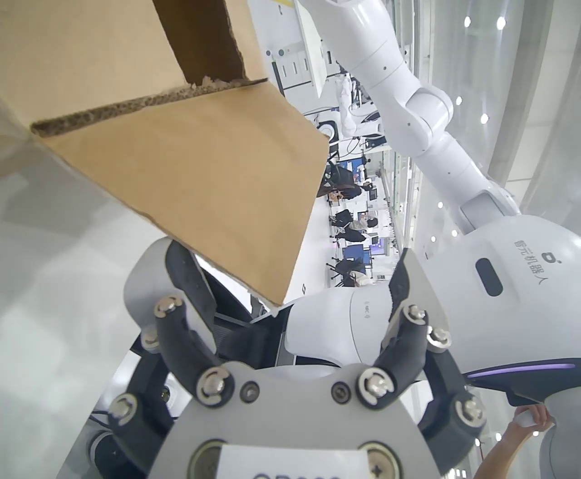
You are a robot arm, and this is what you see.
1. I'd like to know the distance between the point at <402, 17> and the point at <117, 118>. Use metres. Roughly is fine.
Around 8.41 m
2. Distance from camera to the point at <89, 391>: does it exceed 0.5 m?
No
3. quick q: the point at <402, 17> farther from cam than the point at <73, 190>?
Yes
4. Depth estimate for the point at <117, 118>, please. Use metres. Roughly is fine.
Around 0.10 m
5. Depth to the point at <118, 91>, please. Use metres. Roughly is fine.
Around 0.10 m
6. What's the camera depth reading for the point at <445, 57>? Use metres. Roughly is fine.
Around 5.30 m
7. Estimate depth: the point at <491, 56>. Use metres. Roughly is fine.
Around 4.79 m
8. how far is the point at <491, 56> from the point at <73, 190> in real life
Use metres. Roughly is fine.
Around 8.23 m
